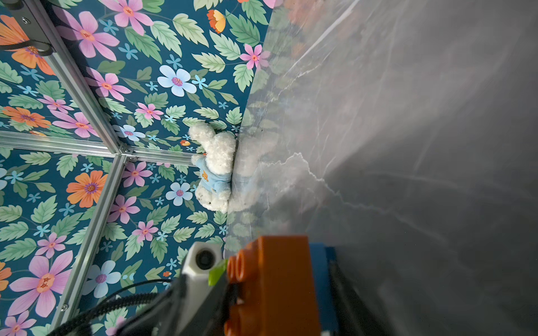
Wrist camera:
Find the depth of the blue brick @ <323, 276>.
Roughly 8.5 cm
How far into the scene is the orange brick @ <276, 285>, counting from the camera?
Roughly 6.6 cm
Give the horizontal offset in the image from the fingertips to the blue brick @ <323, 276>.
Right 2.0 cm
